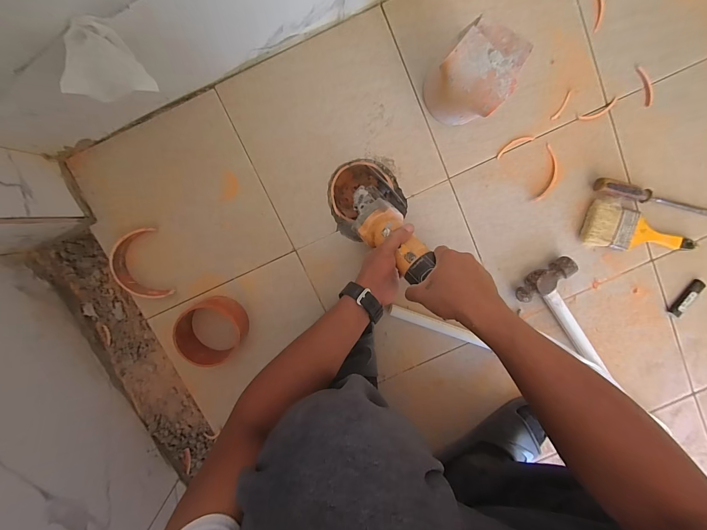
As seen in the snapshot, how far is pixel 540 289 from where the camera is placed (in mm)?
552

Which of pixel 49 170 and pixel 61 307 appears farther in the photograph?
pixel 61 307

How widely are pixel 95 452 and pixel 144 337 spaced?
18.2cm

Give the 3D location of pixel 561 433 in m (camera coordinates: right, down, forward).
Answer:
(0.205, 0.167, 0.308)

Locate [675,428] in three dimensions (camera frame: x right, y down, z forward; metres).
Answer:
(0.658, 0.334, 0.635)

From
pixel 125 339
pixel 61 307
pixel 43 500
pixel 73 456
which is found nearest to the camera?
pixel 43 500

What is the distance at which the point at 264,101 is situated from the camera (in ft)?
1.66

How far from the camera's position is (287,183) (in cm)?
53.2

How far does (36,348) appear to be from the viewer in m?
0.46

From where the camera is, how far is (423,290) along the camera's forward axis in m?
0.41

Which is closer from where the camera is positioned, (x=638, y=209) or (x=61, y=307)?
(x=61, y=307)

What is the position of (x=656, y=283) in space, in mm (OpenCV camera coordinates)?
(581, 36, 596)

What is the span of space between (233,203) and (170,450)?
0.47 metres

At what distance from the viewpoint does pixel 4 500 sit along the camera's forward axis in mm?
337

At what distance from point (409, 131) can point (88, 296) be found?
0.63m

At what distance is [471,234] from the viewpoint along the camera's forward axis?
1.848 feet

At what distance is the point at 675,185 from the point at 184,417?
1007 mm

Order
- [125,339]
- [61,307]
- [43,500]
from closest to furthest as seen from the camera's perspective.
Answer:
[43,500]
[61,307]
[125,339]

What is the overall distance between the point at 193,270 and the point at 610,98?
2.542 feet

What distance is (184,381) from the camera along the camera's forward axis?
57.0 cm

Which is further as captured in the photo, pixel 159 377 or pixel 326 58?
pixel 159 377

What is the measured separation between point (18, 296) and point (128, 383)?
21.2 centimetres

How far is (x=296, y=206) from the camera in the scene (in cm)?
53.8
